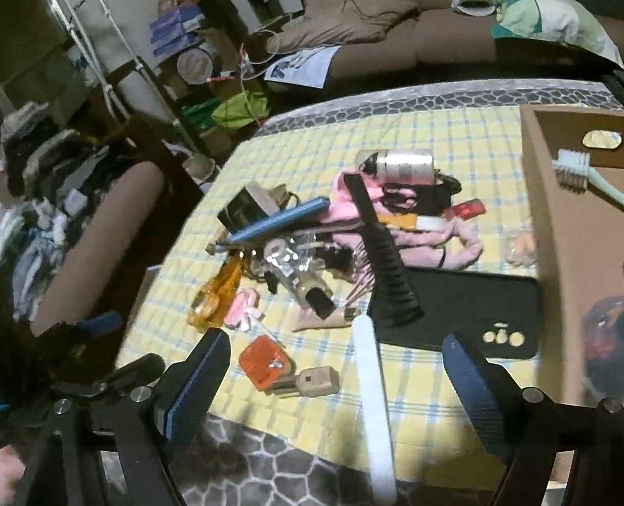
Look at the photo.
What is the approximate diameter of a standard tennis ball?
A standard tennis ball is approximately 6.7 centimetres in diameter.

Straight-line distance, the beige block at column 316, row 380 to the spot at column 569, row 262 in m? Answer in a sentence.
From the beige block at column 316, row 380 to the spot at column 569, row 262 it is 0.222 meters.

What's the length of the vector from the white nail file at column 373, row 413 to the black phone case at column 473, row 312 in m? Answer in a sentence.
The distance from the white nail file at column 373, row 413 to the black phone case at column 473, row 312 is 0.124 meters.

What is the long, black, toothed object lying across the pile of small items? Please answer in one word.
Comb

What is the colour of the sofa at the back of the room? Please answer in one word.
Brown

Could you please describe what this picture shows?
The picture shows a robotic gripper above a table with a checked cloth, on which various small personal items are piled beside an open brown box, with a sofa in the background.

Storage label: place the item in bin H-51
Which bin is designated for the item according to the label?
The item is designated for bin H-51.

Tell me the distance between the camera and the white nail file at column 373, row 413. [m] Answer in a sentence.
From the viewpoint of this photo, the white nail file at column 373, row 413 is 0.224 meters away.

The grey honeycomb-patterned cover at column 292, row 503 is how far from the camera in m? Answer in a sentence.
The range from the camera to the grey honeycomb-patterned cover at column 292, row 503 is 0.204 meters.

